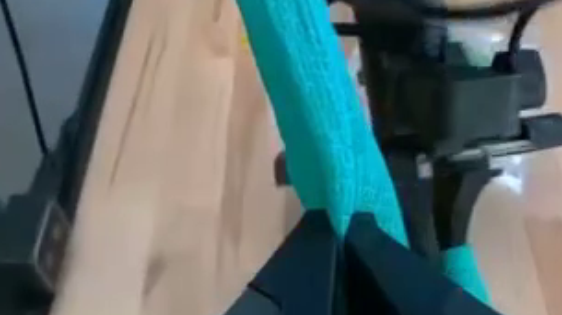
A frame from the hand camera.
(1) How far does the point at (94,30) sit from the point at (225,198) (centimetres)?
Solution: Around 125.1 cm, point to point.
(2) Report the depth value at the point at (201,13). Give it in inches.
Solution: It's 20.8 in away.
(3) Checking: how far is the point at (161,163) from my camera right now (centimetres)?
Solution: Estimated at 43.4 cm.
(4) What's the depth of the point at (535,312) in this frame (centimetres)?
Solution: Estimated at 39.6 cm.
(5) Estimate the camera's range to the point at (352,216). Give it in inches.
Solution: The point at (352,216) sits about 4.1 in away.
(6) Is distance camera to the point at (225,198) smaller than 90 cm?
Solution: Yes
